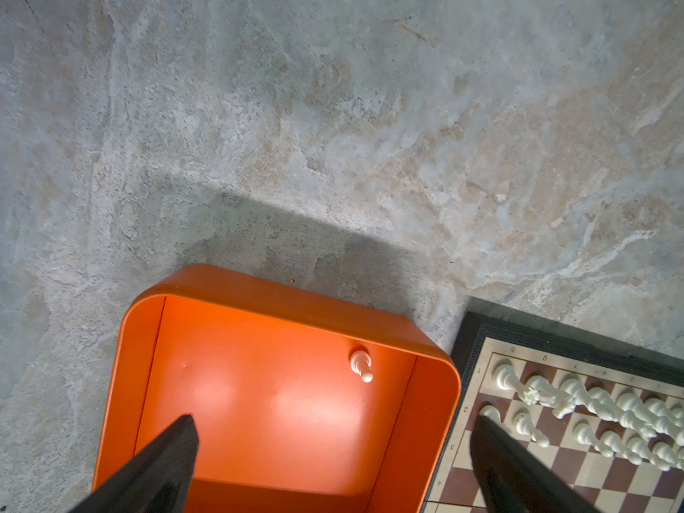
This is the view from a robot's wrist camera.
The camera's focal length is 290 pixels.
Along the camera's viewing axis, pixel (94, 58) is 16.2 centimeters out.
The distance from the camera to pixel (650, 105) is 23.1 centimeters.
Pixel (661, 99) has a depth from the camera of 23.2 centimeters.
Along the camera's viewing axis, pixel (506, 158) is 21.6 centimeters out.
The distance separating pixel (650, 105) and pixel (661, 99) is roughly 1.0 centimeters.
